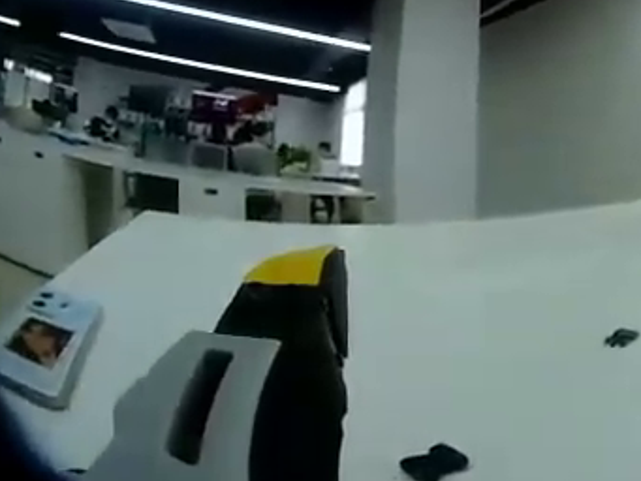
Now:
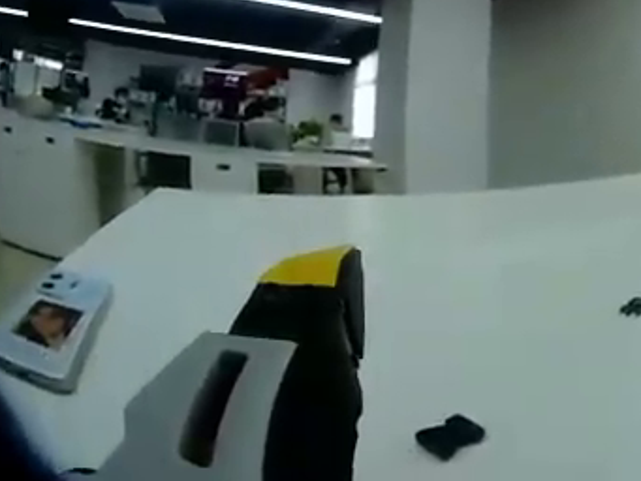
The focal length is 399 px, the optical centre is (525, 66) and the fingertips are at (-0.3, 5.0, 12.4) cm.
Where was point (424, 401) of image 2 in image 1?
[411, 429]
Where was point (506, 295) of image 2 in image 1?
[493, 325]
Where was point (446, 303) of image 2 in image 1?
[433, 331]
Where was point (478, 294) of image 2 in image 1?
[465, 323]
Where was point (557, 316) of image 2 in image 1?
[543, 346]
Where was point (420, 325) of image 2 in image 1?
[407, 352]
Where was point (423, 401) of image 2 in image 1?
[410, 427]
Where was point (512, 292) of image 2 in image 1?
[498, 321]
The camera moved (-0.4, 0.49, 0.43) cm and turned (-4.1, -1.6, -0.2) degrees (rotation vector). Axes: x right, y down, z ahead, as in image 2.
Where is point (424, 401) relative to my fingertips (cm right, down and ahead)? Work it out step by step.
In image 1: (411, 429)
Lens distortion: too large to triangulate
Estimated depth ≈ 14.6 cm
Right of the camera ≈ -5.2 cm
Down from the camera ≈ 17.4 cm
From the fingertips = (right, down, depth) - fingertips = (-5.2, 17.4, 14.6) - (-0.3, 5.0, 12.4) = (-4.9, 12.4, 2.2) cm
Would closing now pinch that exact spot? no
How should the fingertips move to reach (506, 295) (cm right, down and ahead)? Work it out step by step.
In image 1: (493, 325)
Lens distortion: too large to triangulate
Estimated depth ≈ 32.0 cm
Right of the camera ≈ -1.7 cm
Down from the camera ≈ 20.9 cm
From the fingertips = (right, down, depth) - fingertips = (-1.7, 20.9, 32.0) - (-0.3, 5.0, 12.4) = (-1.4, 15.9, 19.6) cm
Would closing now pinch that exact spot? no
